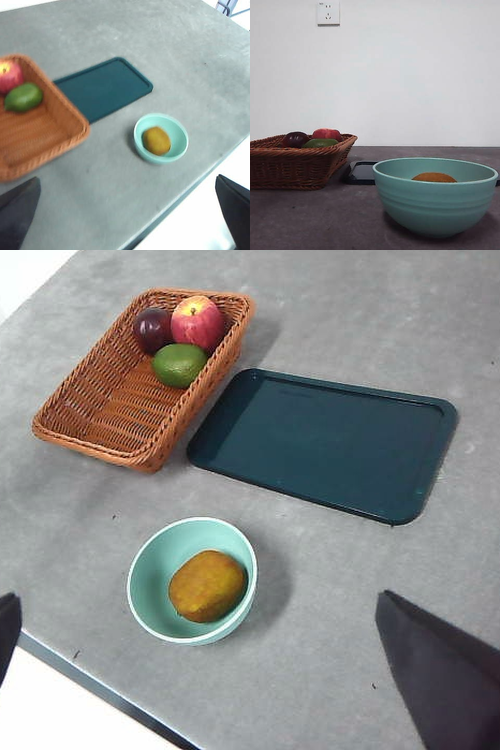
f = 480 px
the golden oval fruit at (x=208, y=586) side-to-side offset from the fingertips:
0.9 centimeters to the right
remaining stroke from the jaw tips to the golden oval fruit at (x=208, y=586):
26.7 centimeters
